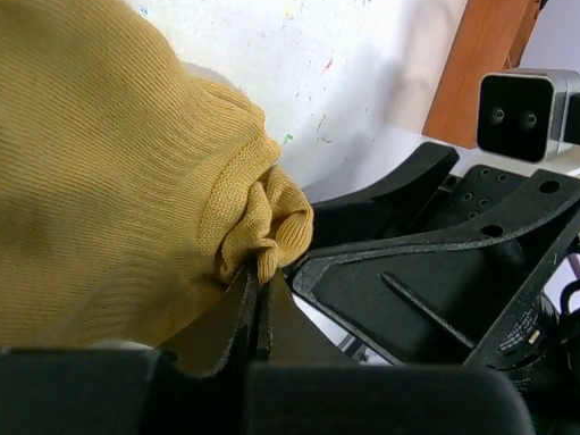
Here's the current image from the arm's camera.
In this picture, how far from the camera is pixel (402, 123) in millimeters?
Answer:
The depth of pixel (402, 123) is 351 millimetres.
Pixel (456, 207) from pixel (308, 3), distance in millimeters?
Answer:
The straight-line distance between pixel (456, 207) and pixel (308, 3) is 116 millimetres.
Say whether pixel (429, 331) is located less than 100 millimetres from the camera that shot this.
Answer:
No.
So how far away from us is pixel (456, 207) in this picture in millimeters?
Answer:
Relative to the camera, pixel (456, 207) sits at a depth of 214 millimetres.
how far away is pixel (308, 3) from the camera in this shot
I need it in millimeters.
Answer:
Pixel (308, 3) appears at a camera distance of 159 millimetres.
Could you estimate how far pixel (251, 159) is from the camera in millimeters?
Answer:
The depth of pixel (251, 159) is 138 millimetres.
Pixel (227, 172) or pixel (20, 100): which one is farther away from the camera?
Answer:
Between pixel (20, 100) and pixel (227, 172), the one that lies farther from the camera is pixel (227, 172).
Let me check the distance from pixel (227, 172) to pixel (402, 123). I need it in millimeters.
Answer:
Straight-line distance, pixel (227, 172) to pixel (402, 123): 249 millimetres.
